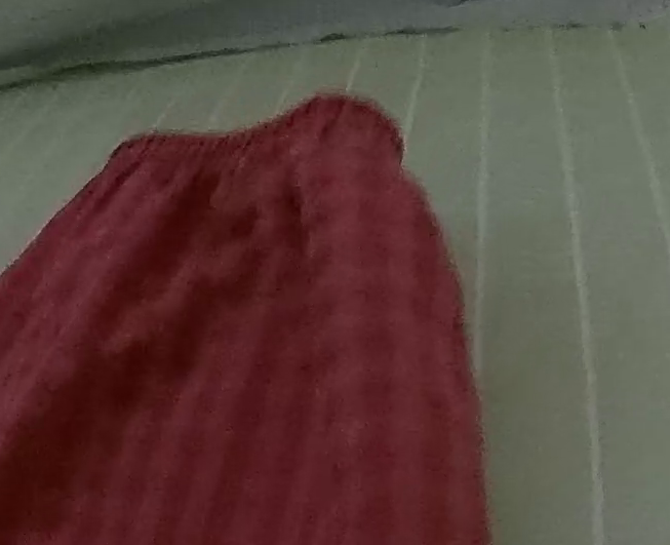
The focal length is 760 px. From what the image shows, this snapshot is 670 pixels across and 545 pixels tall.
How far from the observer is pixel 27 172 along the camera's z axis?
1.489 feet

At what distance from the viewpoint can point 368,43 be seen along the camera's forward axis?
1.623ft

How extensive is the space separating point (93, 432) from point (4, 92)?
421 millimetres

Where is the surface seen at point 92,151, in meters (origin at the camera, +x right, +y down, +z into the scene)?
(-0.147, -0.078, 0.453)

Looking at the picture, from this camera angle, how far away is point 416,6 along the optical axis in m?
0.49

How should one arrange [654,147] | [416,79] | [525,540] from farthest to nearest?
[416,79]
[654,147]
[525,540]

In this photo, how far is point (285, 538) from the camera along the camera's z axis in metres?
0.22

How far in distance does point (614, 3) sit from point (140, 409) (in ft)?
1.28

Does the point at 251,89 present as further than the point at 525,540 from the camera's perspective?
Yes

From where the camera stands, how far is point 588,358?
265 mm

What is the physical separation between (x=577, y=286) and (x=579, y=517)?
0.343 ft

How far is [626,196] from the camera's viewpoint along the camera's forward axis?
1.090 ft

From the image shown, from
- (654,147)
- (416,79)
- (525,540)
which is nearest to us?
(525,540)

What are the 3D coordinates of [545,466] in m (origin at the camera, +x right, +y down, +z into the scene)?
(0.068, 0.061, 0.234)

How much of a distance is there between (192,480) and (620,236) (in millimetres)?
201

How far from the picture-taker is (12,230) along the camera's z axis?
404 mm

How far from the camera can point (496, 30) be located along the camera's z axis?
485 mm

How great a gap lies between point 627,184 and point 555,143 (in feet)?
0.16

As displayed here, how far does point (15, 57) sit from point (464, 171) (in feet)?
1.24

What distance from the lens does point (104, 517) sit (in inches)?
9.28

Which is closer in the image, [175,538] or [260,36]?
[175,538]

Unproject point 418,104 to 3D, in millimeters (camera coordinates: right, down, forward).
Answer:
(45, -95, 422)
